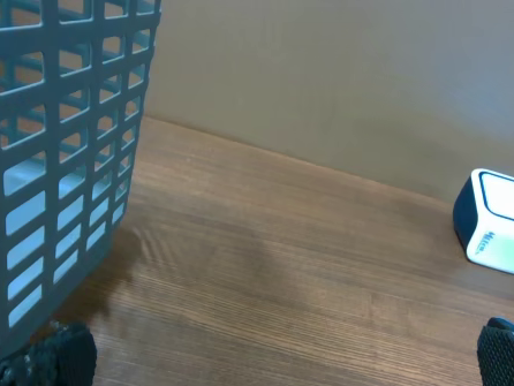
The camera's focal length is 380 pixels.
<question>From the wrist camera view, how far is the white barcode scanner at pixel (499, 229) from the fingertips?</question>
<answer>0.443 metres</answer>
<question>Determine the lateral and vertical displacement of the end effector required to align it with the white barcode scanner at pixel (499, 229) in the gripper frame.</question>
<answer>right by 0.256 metres; down by 0.152 metres</answer>
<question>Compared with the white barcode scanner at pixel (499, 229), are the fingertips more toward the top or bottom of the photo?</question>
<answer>bottom</answer>
